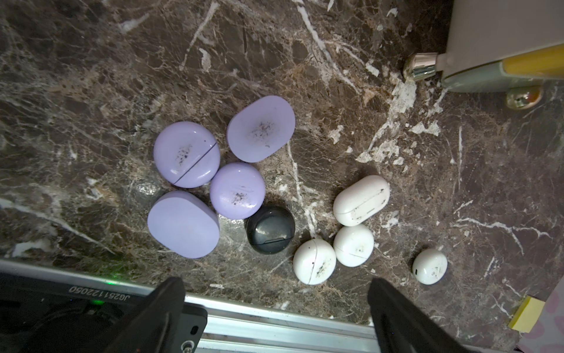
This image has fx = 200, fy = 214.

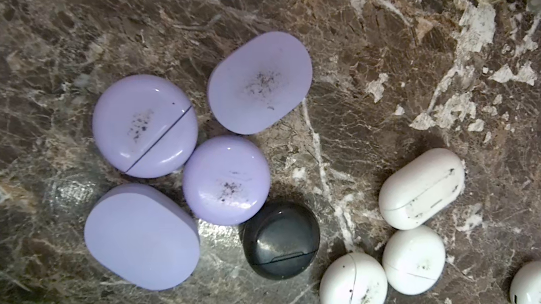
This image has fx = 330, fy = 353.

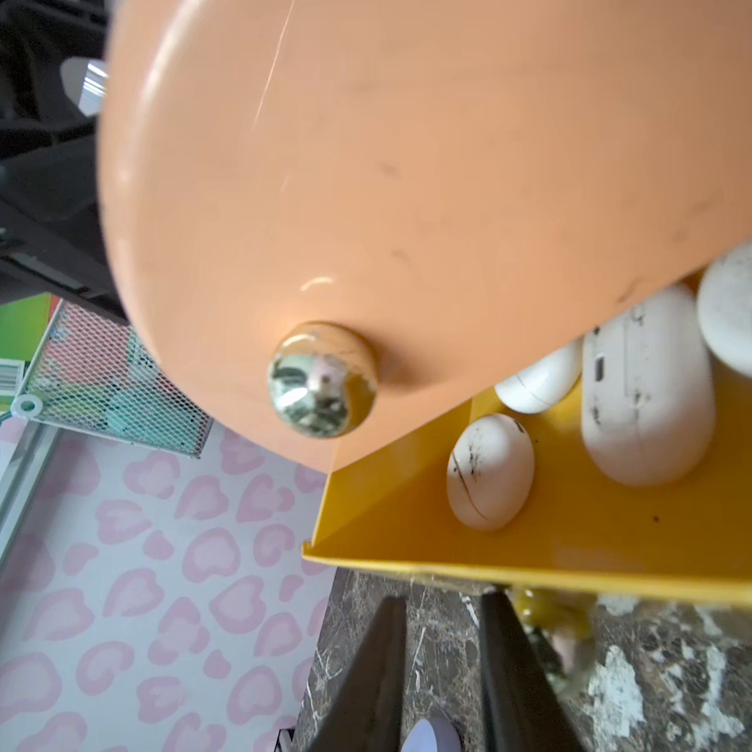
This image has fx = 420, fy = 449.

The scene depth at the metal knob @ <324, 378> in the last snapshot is 2.9 inches.
